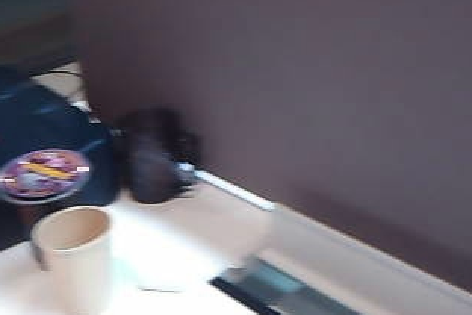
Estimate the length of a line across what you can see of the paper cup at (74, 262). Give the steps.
Real span ≈ 6.3 cm
Edges: (45, 263), (111, 261)
Span in the image = √((111 − 45)² + (263 − 261)²) = 66 px
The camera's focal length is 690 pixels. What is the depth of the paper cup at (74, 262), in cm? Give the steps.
Depth = focal length × real span / span in the image = 690 × 6.3 / 66 = 65.9 cm
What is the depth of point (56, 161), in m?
0.72
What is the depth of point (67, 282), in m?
0.65
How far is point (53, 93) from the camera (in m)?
0.97
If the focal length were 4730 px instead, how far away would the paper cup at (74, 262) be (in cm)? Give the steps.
Depth = focal length × real span / span in the image = 4730 × 6.3 / 66 = 451.5 cm
